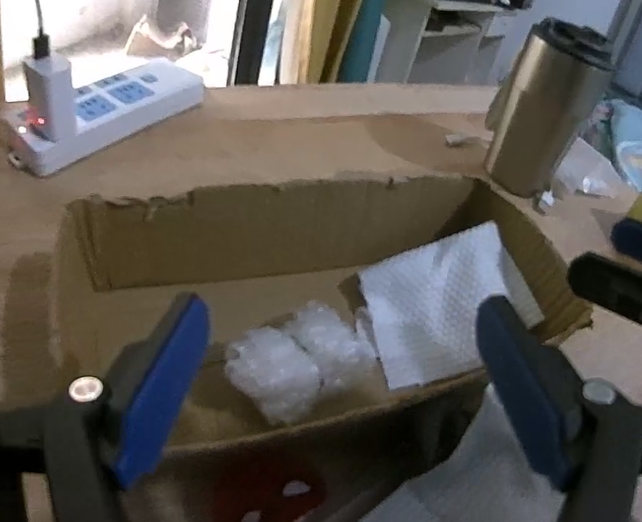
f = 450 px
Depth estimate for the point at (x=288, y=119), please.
421 millimeters.
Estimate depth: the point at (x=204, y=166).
346 millimeters.
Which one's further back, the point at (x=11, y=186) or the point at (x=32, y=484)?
The point at (x=11, y=186).
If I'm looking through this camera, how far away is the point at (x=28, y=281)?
232 millimeters.
